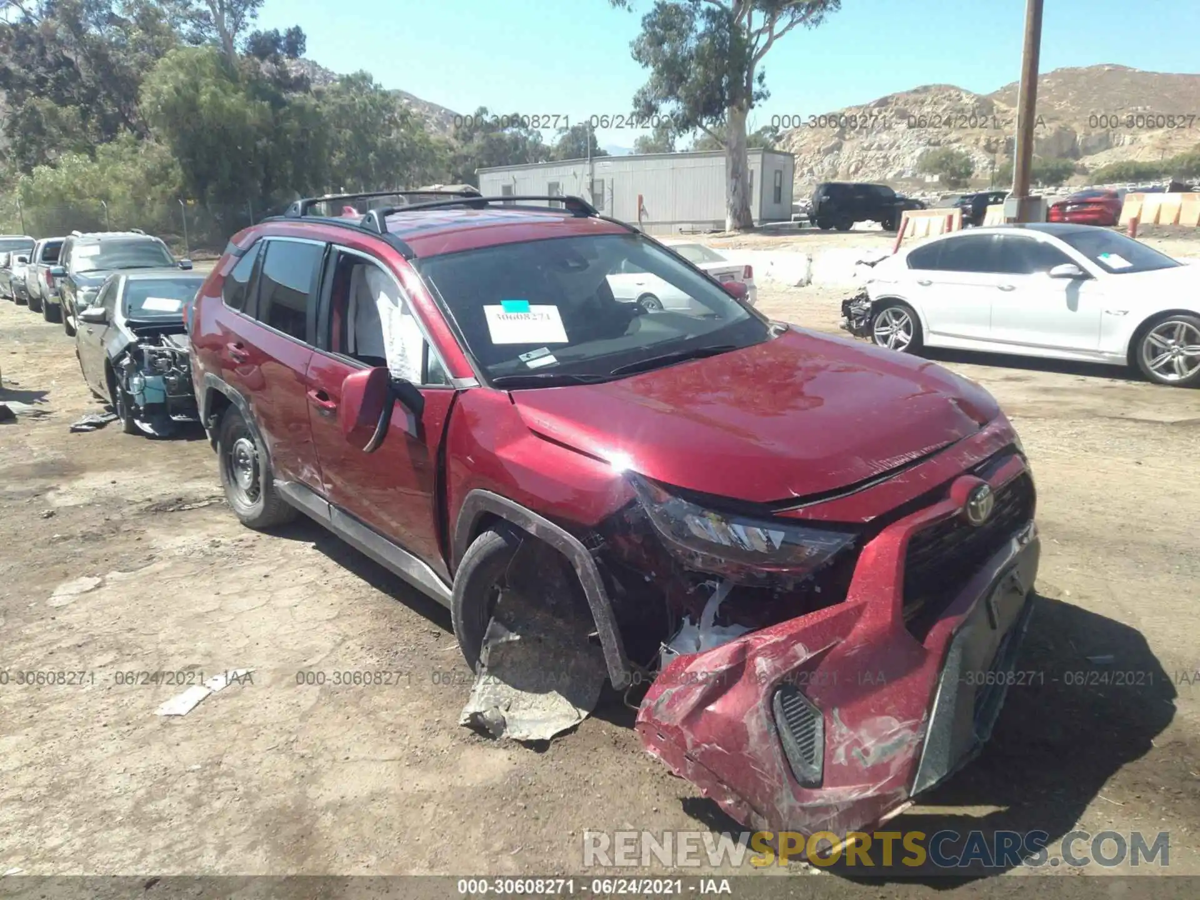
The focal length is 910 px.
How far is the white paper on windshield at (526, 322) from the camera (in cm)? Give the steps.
Edges: (486, 322), (563, 321)
Physical size ≈ 31.8 cm
Size in pixels = √((563 − 486)² + (322 − 321)²) = 77 px
Distance from the camera = focal length × physical size / size in pixels = 910 × 31.8 / 77 = 375.8 cm
